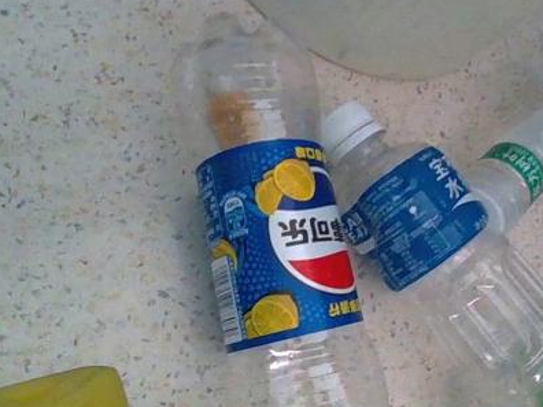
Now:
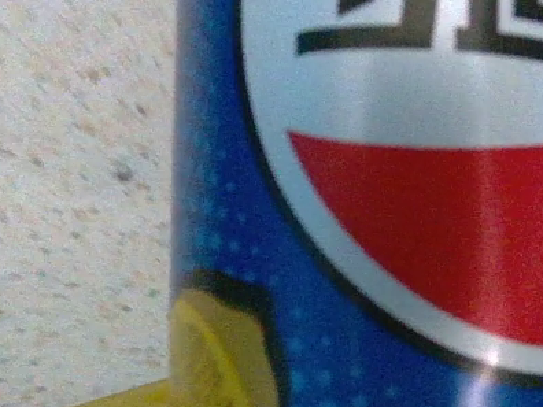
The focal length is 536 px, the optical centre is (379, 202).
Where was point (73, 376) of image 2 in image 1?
out of view
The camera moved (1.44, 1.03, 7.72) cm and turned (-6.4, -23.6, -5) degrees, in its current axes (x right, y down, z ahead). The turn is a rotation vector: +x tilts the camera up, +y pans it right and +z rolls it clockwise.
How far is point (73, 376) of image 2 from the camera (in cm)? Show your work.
Match in image 1: out of view, so can't triangulate
Depth ≈ 15.5 cm
